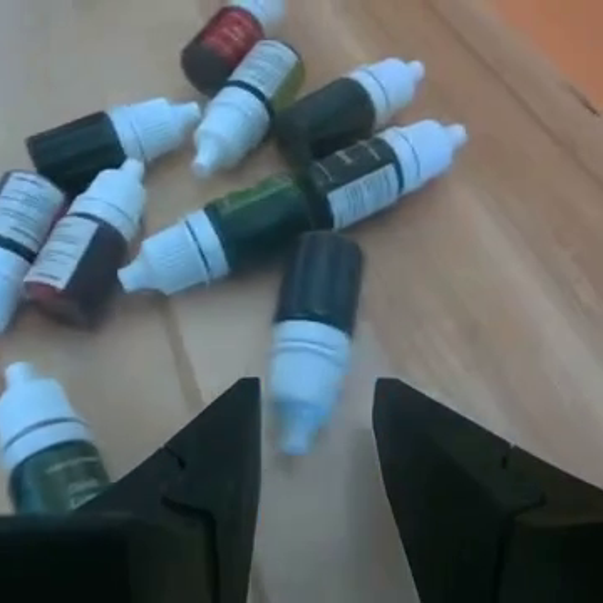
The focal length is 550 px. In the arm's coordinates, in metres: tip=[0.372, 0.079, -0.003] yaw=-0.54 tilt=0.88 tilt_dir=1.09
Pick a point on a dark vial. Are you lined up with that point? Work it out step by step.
Dark vial: pixel (312, 327)
Spot straight below the gripper: (318, 397)
Offset right in the picture ≈ 0.000 m
Offset up in the picture ≈ 0.014 m
Picture right, in the arm's axes = (cos(yaw), sin(yaw)) = (cos(-0.54), sin(-0.54)) = (0.858, -0.514)
Picture up, in the arm's axes = (-sin(yaw), cos(yaw)) = (0.514, 0.858)
Move = offset right * picture right + offset up * picture up = 0.000 * (0.858, -0.514) + 0.014 * (0.514, 0.858) = (0.007, 0.012) m
Goal = tip + move = (0.372, 0.079) + (0.007, 0.012) = (0.379, 0.091) m
Distance to move = sqrt(0.007^2 + 0.012^2) = 0.014 m
Lined up (within 0.02 m)? 0.014 < 0.02, so yes
